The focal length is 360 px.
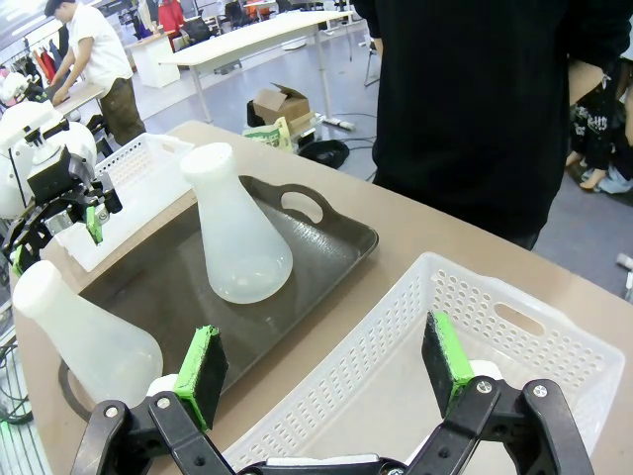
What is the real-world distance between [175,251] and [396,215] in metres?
0.320

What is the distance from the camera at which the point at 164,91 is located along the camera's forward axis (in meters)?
4.340

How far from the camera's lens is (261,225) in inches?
14.58

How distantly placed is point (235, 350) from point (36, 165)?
0.312 m

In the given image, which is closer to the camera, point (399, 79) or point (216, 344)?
point (216, 344)

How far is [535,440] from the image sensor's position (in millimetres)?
77

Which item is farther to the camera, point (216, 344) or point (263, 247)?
point (263, 247)

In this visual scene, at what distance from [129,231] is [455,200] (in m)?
0.534

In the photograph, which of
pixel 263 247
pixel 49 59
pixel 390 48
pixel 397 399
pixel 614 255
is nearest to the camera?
pixel 397 399

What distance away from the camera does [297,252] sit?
455 millimetres

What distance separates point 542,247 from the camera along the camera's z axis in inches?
58.23

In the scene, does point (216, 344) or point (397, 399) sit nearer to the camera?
point (216, 344)

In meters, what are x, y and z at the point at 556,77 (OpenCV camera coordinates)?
(0.306, -0.218, 0.351)

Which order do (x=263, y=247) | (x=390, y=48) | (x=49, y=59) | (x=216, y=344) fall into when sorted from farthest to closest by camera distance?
(x=49, y=59) → (x=390, y=48) → (x=263, y=247) → (x=216, y=344)

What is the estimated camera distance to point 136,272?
476 millimetres

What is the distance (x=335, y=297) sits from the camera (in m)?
0.400

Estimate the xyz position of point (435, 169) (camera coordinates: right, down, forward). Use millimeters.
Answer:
(175, -116, 508)

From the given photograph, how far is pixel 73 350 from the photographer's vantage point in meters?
0.258

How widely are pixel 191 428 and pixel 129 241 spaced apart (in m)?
0.549

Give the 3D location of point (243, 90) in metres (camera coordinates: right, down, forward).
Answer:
(-0.814, -1.722, 3.630)

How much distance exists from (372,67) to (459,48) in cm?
353.9

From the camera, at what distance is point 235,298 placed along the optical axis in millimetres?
395

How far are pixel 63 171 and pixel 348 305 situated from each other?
1.164 ft
